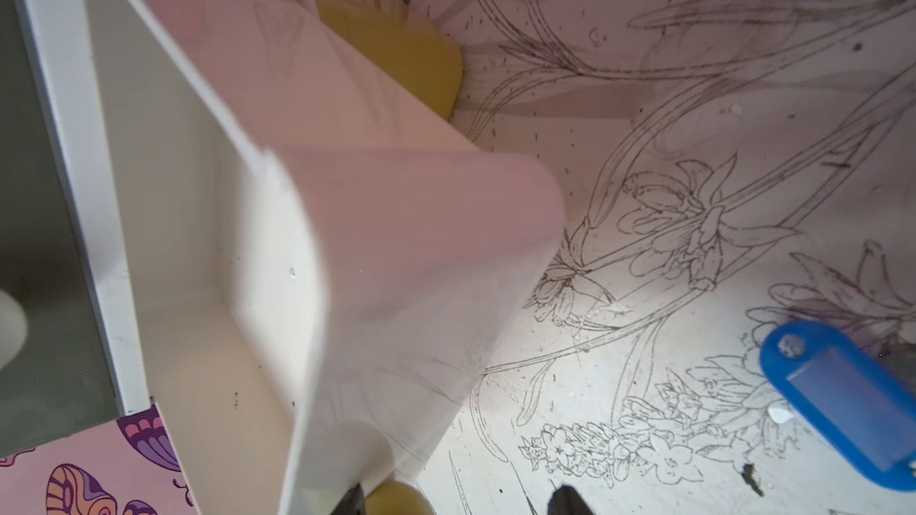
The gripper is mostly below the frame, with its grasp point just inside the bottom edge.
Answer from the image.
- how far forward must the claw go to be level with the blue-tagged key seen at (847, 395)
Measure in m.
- 0.021 meters
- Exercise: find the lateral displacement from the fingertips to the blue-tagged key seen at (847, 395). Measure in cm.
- 10.8 centimeters right
